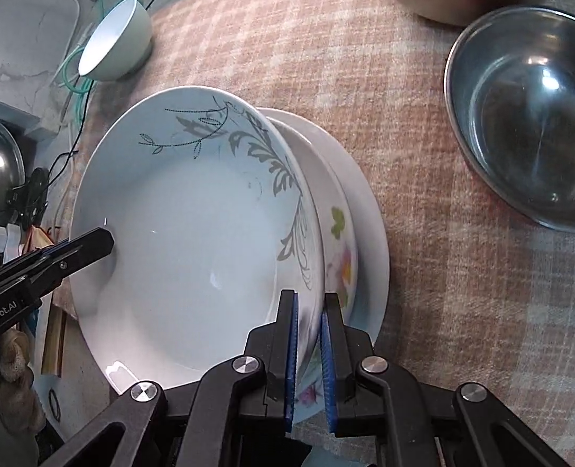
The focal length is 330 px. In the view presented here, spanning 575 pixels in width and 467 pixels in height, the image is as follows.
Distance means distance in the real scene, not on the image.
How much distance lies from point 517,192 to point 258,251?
128 mm

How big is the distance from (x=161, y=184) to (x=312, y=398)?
5.83 inches

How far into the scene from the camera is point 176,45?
0.30 metres

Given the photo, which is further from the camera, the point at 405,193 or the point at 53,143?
the point at 53,143

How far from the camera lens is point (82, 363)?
36.3cm

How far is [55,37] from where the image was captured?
1.458 ft

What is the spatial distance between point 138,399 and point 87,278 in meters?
0.15

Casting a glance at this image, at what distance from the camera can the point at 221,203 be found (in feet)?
0.55

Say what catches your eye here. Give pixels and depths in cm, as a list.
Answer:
- smaller steel bowl (553,116): 11.8 cm
- plate (195,222): 17.5 cm

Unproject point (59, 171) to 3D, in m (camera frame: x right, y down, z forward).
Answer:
(-0.388, -0.098, 0.447)

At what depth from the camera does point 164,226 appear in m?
0.18

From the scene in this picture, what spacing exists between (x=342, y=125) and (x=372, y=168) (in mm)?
36

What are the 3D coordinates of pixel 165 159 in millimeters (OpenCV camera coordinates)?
(-73, -43, 182)

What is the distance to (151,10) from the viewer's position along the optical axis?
0.42 m

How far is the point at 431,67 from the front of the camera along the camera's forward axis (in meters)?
0.17

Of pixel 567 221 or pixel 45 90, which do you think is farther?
pixel 45 90

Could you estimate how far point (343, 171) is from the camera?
157mm
